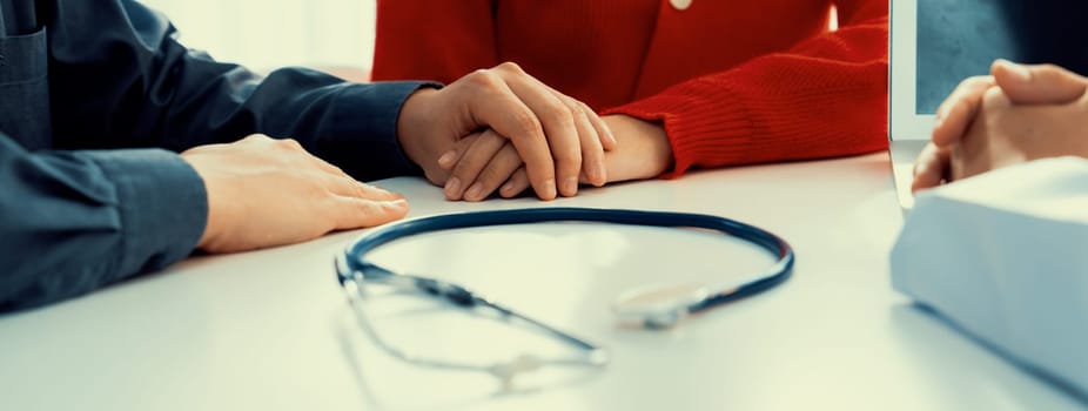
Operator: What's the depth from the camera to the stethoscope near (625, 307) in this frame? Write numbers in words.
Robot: Ninety-eight centimetres
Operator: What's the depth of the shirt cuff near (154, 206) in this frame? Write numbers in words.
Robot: One hundred eleven centimetres
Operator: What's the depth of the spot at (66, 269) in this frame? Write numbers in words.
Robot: One hundred six centimetres
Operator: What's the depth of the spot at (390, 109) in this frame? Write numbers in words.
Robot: One hundred fifty-five centimetres
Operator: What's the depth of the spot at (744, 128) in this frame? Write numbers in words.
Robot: One hundred fifty-eight centimetres
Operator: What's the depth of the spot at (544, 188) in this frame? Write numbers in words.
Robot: One hundred forty centimetres
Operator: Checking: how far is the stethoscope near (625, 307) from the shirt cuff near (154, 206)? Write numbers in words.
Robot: Thirty-six centimetres
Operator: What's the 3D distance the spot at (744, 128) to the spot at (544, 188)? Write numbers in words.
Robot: Twenty-eight centimetres
